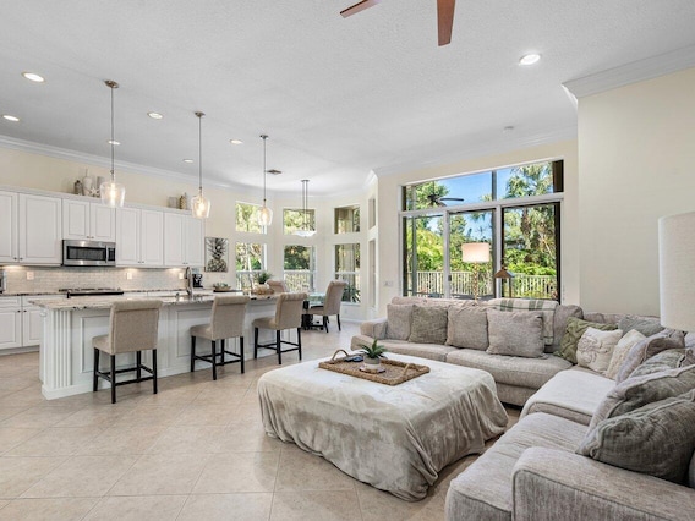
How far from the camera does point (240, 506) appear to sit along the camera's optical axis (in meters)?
1.96

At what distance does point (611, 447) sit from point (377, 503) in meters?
1.23

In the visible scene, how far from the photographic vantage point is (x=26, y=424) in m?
2.93

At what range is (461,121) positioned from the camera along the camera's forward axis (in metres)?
4.85

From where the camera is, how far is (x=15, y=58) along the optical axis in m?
3.34

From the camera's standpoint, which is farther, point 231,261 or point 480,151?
point 231,261

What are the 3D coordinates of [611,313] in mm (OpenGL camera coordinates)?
(2519, -509, -3659)

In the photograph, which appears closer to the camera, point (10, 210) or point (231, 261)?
point (10, 210)

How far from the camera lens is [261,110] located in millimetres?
4455

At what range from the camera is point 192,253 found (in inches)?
293

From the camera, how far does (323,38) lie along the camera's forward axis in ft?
10.1

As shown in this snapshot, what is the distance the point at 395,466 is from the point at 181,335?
10.8 ft

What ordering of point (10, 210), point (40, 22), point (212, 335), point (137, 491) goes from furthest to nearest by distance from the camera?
point (10, 210), point (212, 335), point (40, 22), point (137, 491)

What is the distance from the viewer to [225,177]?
7.67 meters

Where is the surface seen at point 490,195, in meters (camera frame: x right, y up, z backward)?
(2.20, 1.01, -5.89)

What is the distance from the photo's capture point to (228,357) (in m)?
5.02

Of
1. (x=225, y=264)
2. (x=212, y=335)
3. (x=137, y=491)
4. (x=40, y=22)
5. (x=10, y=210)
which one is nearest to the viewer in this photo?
(x=137, y=491)

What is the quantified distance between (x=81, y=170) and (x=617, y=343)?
7.53 meters

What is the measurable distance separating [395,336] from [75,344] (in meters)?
3.29

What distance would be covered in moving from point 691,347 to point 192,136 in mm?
5662

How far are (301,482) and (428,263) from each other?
4.81 meters

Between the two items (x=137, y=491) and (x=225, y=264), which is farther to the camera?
(x=225, y=264)

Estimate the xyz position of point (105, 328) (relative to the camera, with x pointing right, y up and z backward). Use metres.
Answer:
(-2.47, -0.69, -3.83)
